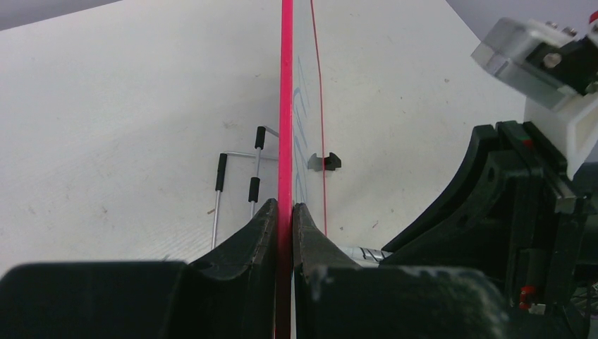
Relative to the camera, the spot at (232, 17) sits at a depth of 20.4 inches.
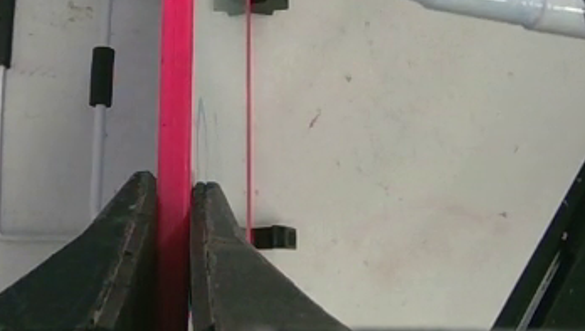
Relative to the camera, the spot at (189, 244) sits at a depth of 4.7 inches.
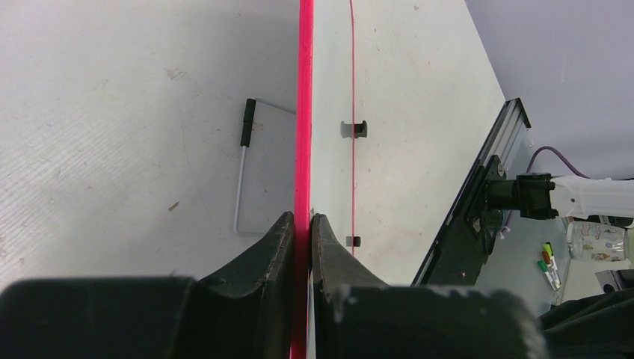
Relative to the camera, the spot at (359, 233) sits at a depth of 18.1 inches.
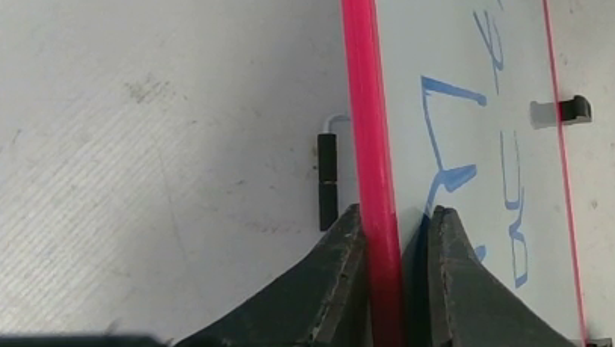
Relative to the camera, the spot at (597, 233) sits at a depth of 16.1 inches.
